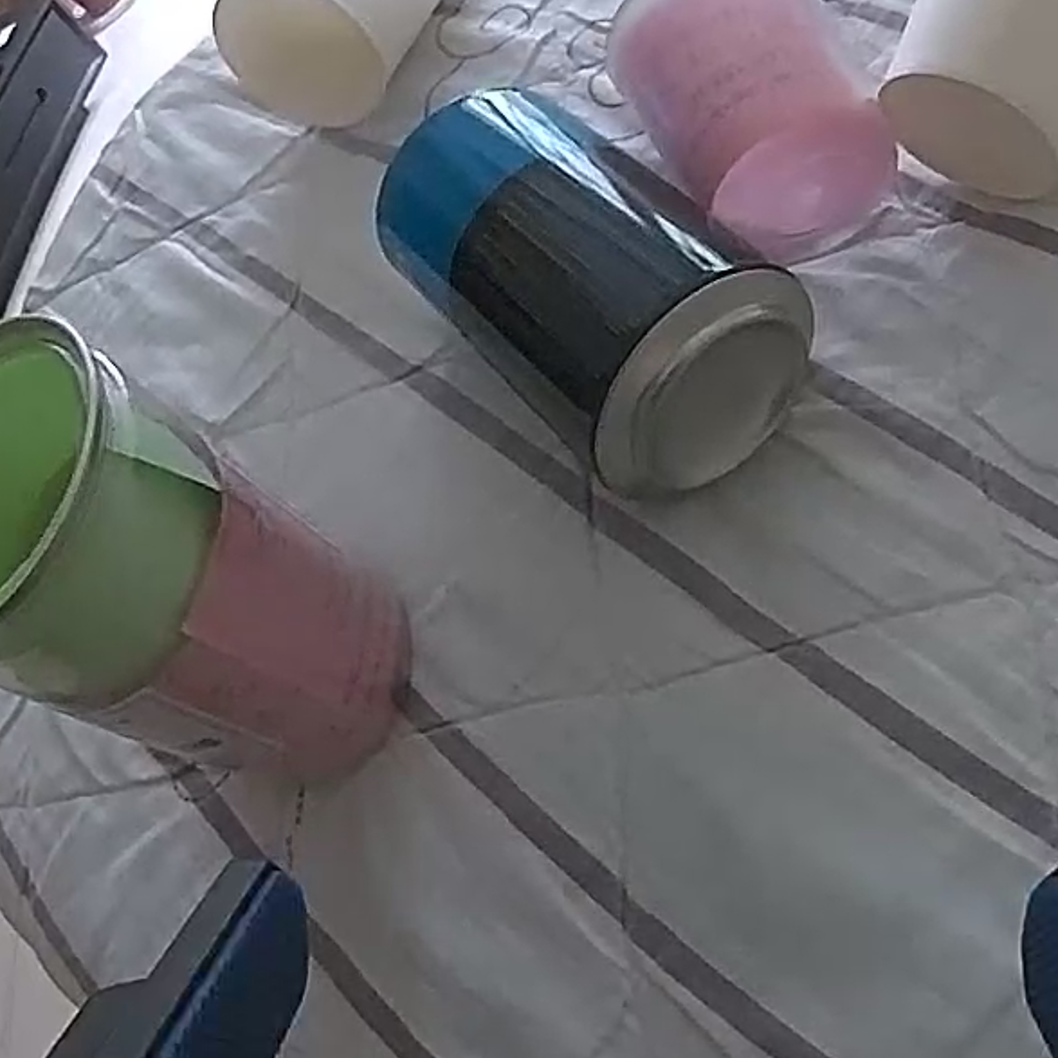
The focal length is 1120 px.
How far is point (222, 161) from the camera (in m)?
0.386
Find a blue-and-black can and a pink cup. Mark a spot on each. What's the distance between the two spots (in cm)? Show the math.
Blue-and-black can: at (644, 328), depth ≈ 22.6 cm
Pink cup: at (734, 67), depth ≈ 25.8 cm
Gap across the image ≈ 8.1 cm
Depth gap = 25.8 - 22.6 = 3.2 cm
Distance = √(gap across the image² + depth gap²) = √(8.1² + 3.2²) = 8.7 cm
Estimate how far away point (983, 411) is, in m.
0.259
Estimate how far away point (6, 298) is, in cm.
156.5
